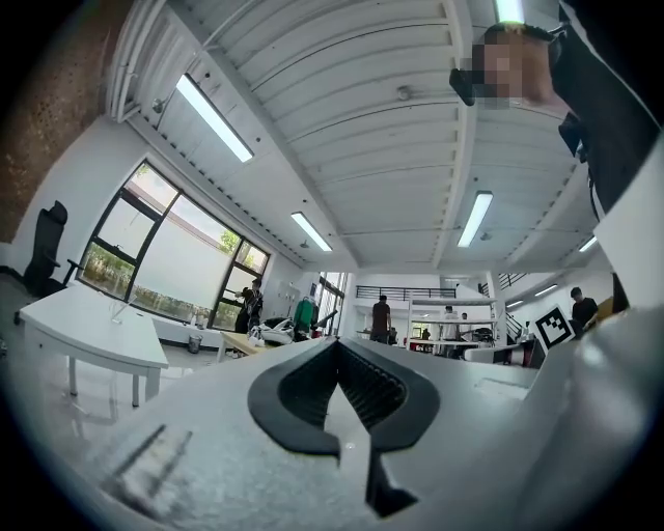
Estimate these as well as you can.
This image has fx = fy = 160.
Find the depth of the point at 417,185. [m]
around 1.805 m
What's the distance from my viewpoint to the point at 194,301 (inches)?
around 94.2 in
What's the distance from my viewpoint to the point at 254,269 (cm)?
around 376.7 cm
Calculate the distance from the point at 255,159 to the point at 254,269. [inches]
around 107.0 in
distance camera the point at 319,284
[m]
around 5.377 m
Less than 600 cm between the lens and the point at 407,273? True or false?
true
